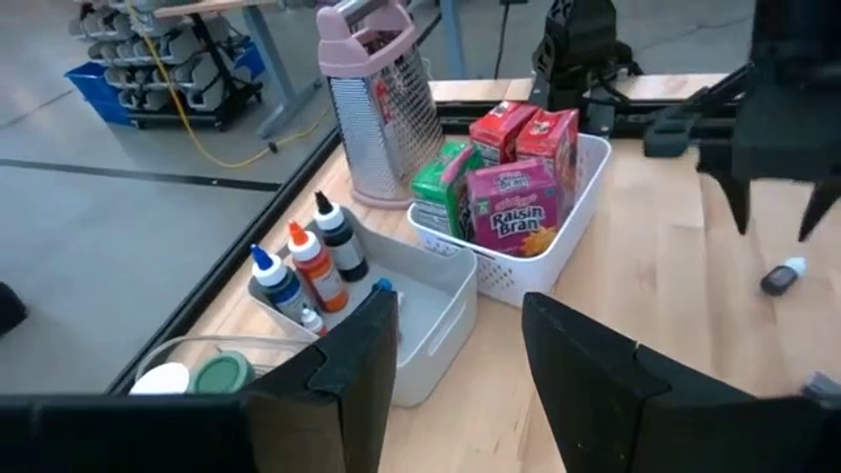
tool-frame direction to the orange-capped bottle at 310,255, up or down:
down
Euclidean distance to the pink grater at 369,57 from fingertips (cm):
42.3
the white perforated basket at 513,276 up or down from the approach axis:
down
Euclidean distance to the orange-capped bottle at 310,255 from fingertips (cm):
32.2
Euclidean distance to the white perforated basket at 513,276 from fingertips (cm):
28.3
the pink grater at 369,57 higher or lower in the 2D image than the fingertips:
higher
